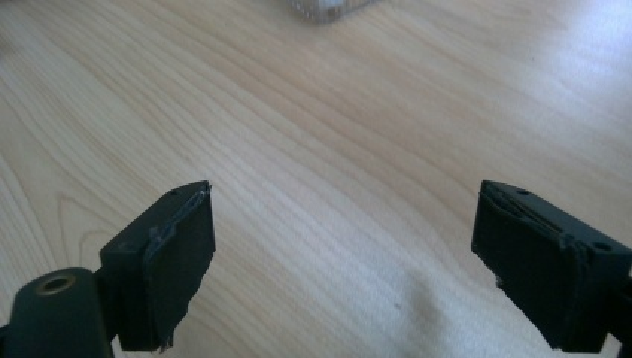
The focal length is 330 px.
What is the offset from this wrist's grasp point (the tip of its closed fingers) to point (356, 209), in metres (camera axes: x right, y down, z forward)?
(0.010, 0.008, 0.039)

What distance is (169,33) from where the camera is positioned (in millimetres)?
229

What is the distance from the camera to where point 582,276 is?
6.2 cm

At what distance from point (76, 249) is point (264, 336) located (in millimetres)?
97

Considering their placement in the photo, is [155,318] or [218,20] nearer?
[155,318]

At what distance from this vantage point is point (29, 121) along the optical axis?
193 millimetres

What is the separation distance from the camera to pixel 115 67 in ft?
0.701

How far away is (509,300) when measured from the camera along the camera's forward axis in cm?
12.7

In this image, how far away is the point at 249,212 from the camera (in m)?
0.154

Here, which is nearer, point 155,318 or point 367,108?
point 155,318

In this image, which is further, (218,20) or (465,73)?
(218,20)

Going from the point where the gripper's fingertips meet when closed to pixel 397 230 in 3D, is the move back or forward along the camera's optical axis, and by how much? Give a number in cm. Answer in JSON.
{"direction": "forward", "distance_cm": 3.2}

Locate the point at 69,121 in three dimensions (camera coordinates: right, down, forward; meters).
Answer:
(-0.146, -0.034, 0.191)

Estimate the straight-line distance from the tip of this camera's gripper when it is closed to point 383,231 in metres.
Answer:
0.043

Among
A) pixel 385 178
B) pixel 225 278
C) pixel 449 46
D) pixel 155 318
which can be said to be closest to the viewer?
pixel 155 318

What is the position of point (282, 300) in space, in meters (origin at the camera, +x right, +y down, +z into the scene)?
(-0.013, 0.050, 0.132)

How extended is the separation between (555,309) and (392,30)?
7.76 inches

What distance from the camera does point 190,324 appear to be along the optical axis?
0.424 ft

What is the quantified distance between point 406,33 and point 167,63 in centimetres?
15.9

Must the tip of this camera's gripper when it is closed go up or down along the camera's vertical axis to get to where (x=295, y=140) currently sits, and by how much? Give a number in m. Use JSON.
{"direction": "up", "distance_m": 0.027}

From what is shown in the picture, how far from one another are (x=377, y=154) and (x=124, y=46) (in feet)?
0.631

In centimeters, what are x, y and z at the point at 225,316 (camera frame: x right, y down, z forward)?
(-3.6, 5.6, 13.0)

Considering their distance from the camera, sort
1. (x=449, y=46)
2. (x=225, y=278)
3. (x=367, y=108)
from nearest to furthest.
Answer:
1. (x=225, y=278)
2. (x=367, y=108)
3. (x=449, y=46)

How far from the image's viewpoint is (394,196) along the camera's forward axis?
0.153m

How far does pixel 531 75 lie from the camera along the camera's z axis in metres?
0.189

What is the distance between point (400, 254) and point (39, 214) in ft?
0.574

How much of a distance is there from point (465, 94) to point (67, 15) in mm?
295
